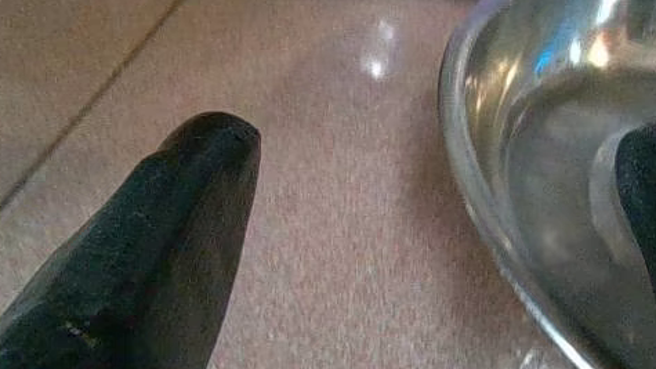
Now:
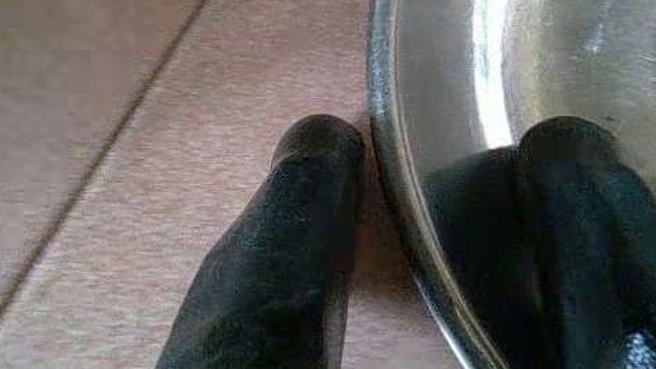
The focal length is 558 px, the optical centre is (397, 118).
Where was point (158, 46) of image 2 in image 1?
[49, 133]
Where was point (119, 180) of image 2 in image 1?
out of view
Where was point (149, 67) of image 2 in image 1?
[38, 152]
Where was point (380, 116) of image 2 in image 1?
moved
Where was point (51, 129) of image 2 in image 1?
out of view
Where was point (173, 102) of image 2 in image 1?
[55, 185]
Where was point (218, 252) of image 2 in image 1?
on the gripper
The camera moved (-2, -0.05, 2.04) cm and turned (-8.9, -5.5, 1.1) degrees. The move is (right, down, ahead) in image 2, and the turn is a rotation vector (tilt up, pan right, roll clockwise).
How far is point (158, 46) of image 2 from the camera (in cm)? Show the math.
Match in image 1: (49, 133)
Lens distortion: small
Corrected for the turn = (49, 133) rotated by (8.9, 5.5, -1.1) degrees = (117, 53)
Shift in x = 117 - 158 = -41 px
Pixels from centre = 117 - 397 = -280 px
Depth = (focal length * move right - pixels from centre * move ahead) / shift = (558 * (-2) - (-280) * 2.04) / (-41) = (-1116 - (-571.2)) / (-41) = -544.8 / (-41) = 13.3 cm
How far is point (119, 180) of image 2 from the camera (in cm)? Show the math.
Match in image 1: out of view, so can't triangulate
Depth by eye ≈ 11.2 cm
